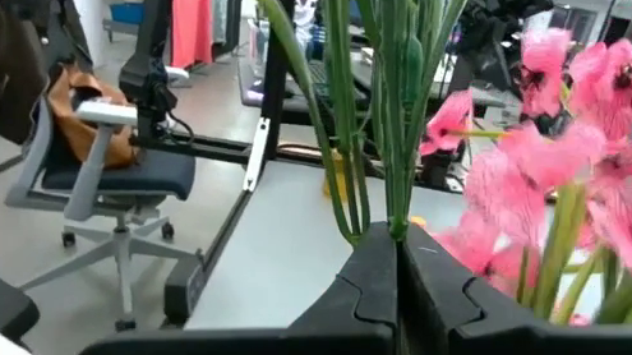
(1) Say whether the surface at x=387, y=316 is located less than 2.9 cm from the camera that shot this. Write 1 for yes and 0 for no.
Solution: 0
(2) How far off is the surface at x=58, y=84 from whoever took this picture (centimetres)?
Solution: 133.8
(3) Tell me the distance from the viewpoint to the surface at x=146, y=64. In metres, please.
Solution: 0.836
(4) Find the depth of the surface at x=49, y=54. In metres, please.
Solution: 1.323
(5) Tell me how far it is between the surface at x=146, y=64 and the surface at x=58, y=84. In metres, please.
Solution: 0.684
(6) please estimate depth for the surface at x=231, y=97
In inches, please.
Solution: 170.4
